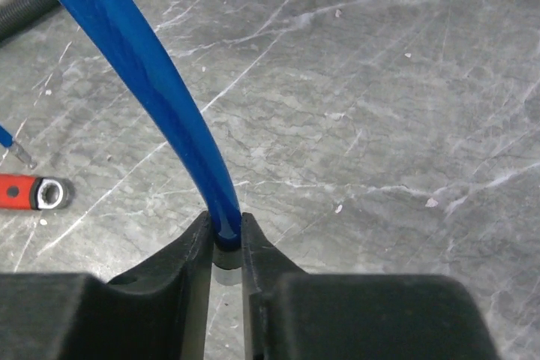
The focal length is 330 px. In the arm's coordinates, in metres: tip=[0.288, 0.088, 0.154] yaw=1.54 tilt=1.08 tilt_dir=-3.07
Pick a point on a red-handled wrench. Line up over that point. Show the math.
Red-handled wrench: at (0, 190)
Spot straight below the gripper: (264, 231)
Offset right in the image ≈ -0.267 m
Offset up in the image ≈ 0.041 m
Image right, in the arm's axes = (cos(yaw), sin(yaw)) = (cos(1.54), sin(1.54)) = (0.031, 1.000)
Image up, in the arm's axes = (-sin(yaw), cos(yaw)) = (-1.000, 0.031)
Move = offset right × image right + offset up × image up = -0.267 × (0.031, 1.000) + 0.041 × (-1.000, 0.031) = (-0.049, -0.266) m
New position = tip + move = (0.288, 0.088) + (-0.049, -0.266) = (0.239, -0.178) m
Distance to move = √((-0.049)² + (-0.266)²) = 0.270 m
Lined up to begin with (within 0.02 m)? 0.270 ≥ 0.02, so no
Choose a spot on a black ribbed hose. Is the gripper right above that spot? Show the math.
Black ribbed hose: at (11, 16)
Spot straight below the gripper: (264, 231)
Offset right in the image ≈ -0.278 m
Offset up in the image ≈ 0.238 m
Image right, in the arm's axes = (cos(yaw), sin(yaw)) = (cos(1.54), sin(1.54)) = (0.031, 1.000)
Image up, in the arm's axes = (-sin(yaw), cos(yaw)) = (-1.000, 0.031)
Move = offset right × image right + offset up × image up = -0.278 × (0.031, 1.000) + 0.238 × (-1.000, 0.031) = (-0.247, -0.271) m
New position = tip + move = (0.288, 0.088) + (-0.247, -0.271) = (0.041, -0.183) m
Distance to move = √((-0.247)² + (-0.271)²) = 0.367 m
Lined up (within 0.02 m)? 0.367 ≥ 0.02, so no
